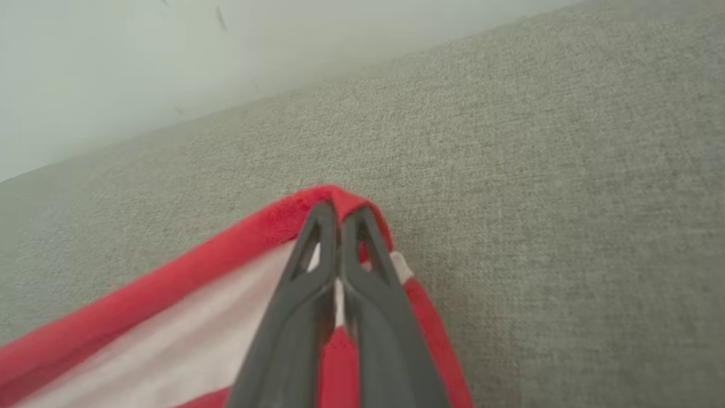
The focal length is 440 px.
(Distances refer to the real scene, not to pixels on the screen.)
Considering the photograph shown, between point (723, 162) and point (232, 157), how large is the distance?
0.685 feet

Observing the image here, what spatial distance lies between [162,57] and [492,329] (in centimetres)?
37.5

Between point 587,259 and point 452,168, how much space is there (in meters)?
0.060

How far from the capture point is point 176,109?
0.430 metres

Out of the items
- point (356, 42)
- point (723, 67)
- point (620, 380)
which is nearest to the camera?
point (620, 380)

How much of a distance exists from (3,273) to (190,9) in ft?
0.740

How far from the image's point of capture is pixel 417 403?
6.1 cm

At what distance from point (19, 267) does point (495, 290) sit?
0.920 ft

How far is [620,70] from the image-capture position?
149mm

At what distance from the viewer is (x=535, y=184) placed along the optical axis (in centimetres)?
13.8

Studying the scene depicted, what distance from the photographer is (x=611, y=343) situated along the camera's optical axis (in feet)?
0.326

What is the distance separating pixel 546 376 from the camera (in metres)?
0.102

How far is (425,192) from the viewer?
0.523ft

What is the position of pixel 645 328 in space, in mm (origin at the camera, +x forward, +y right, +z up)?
(98, 63, -28)

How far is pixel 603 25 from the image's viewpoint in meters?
0.168

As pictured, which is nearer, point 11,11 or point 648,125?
point 648,125

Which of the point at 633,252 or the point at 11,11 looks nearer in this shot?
the point at 633,252

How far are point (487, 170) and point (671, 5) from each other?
3.61 inches

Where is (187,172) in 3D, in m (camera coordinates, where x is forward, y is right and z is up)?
(0.248, -0.100, 0.018)

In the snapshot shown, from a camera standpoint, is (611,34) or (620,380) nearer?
(620,380)

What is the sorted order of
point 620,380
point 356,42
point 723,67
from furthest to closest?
point 356,42
point 723,67
point 620,380

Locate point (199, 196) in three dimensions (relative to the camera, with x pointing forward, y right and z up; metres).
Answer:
(0.228, -0.085, 0.004)

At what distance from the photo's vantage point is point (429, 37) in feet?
1.005
